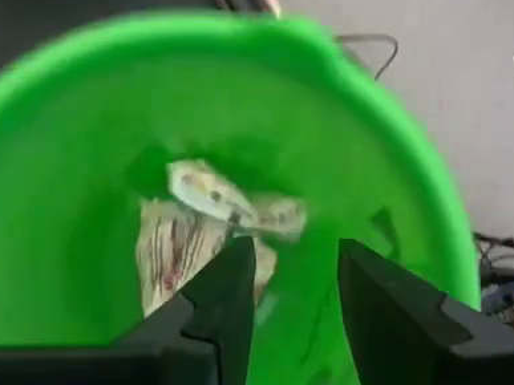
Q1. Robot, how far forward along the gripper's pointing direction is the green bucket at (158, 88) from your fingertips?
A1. about 5.7 cm

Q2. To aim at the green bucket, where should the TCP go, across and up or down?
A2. 4.6 cm to the left and 3.3 cm up

